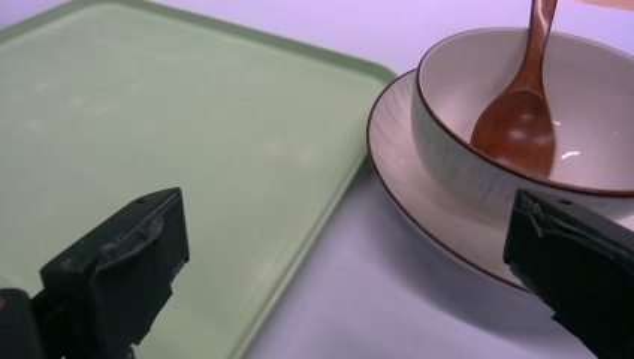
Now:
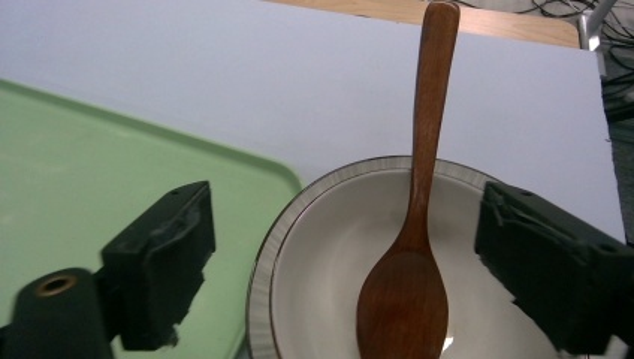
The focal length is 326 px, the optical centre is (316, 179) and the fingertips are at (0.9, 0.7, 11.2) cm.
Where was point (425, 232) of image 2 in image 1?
[542, 75]
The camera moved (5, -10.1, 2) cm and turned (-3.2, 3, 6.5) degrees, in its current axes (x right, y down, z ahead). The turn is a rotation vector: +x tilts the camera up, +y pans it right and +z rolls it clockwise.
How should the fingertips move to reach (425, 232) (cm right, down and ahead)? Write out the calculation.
In image 1: (542, 75)
Lens distortion: small
Without the rotation = (542, 75) rotated by (3.2, -3, -6.5) degrees = (508, 35)
Disparity in y = 35 - 232 = -197 px
Pixels from centre = 35 - 179 = -144 px
Depth = (focal length * move down - pixels from centre * move ahead) / disparity = (326 * (-10.1) - (-144) * 2) / (-197) = (-3292.6 - (-288)) / (-197) = -3004.6 / (-197) = 15.3 cm
Right of the camera = (x - centre x) * depth / focal length = (425 - 316) * 15.3 / 326 = 5.1 cm
Down from the camera = (y - centre y) * depth / focal length = (232 - 179) * 15.3 / 326 = 2.5 cm
Offset = (right, down, depth) - fingertips = (5.1, 2.5, 15.3) - (0.9, 0.7, 11.2) = (4.2, 1.8, 4.1) cm
Is that point where the fingertips would close? no
